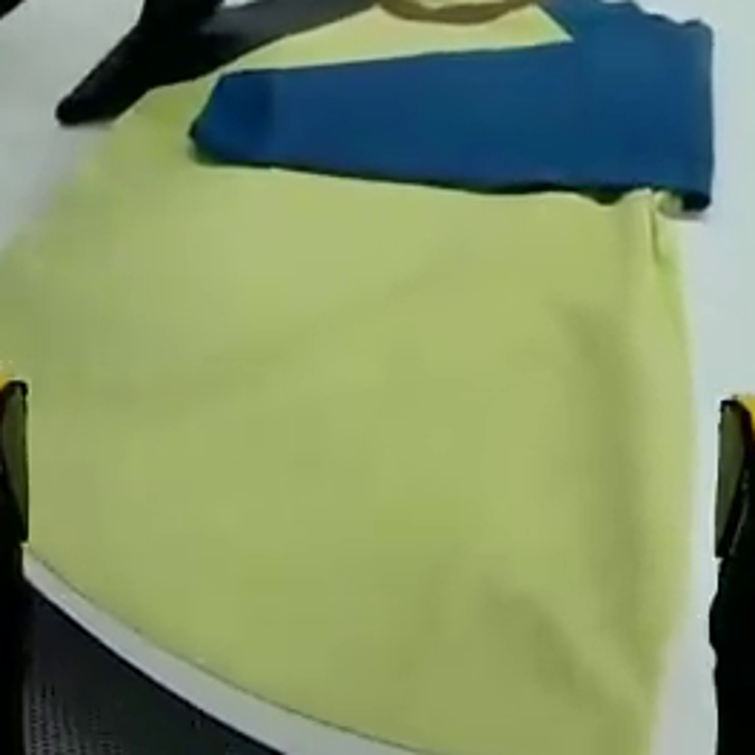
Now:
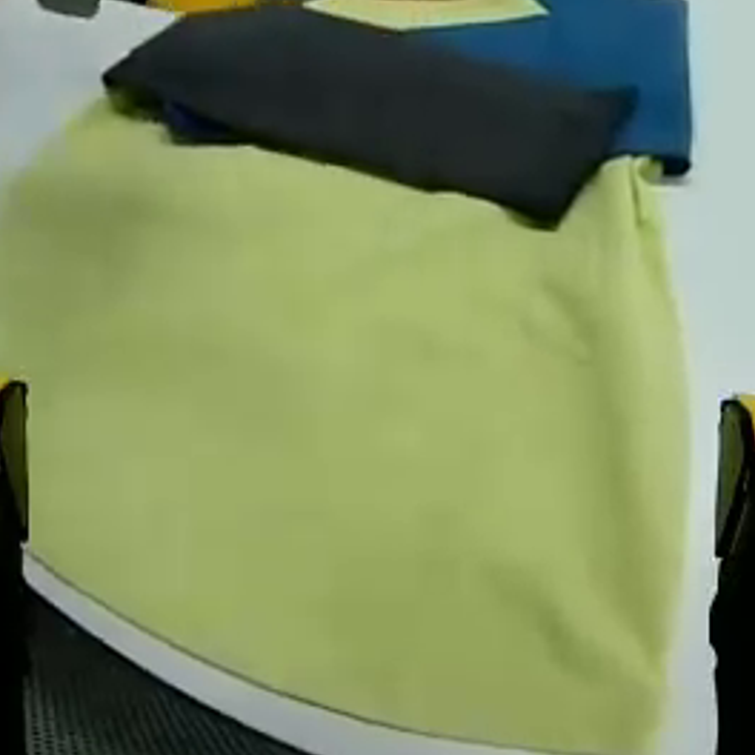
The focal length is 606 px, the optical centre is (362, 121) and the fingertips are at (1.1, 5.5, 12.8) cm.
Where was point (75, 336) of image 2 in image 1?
[96, 348]
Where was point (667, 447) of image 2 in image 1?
[673, 479]
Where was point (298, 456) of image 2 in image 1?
[309, 471]
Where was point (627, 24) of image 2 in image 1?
[651, 52]
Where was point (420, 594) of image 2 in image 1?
[420, 611]
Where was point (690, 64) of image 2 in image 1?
[713, 93]
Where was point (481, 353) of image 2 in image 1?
[492, 374]
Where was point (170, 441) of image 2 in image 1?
[184, 454]
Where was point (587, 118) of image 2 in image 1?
[608, 146]
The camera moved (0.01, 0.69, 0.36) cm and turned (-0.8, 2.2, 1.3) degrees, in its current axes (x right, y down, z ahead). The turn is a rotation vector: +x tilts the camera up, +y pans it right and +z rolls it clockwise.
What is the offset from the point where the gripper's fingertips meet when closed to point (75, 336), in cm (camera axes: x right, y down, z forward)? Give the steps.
In image 1: (96, 348)
Lens distortion: too large to triangulate
Estimated depth ≈ 23.7 cm
Right of the camera ≈ -12.8 cm
Down from the camera ≈ 9.6 cm
Offset = (right, down, depth) - fingertips = (-12.8, 9.6, 23.7) - (1.1, 5.5, 12.8) = (-13.9, 4.1, 10.9) cm
If I closed now, would that point be between the fingertips? no
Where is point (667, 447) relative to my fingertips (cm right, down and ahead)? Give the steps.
In image 1: (673, 479)
Lens distortion: too large to triangulate
Estimated depth ≈ 15.5 cm
Right of the camera ≈ 9.7 cm
Down from the camera ≈ 10.4 cm
Offset = (right, down, depth) - fingertips = (9.7, 10.4, 15.5) - (1.1, 5.5, 12.8) = (8.6, 4.9, 2.7) cm
If I closed now, would that point be between the fingertips? no
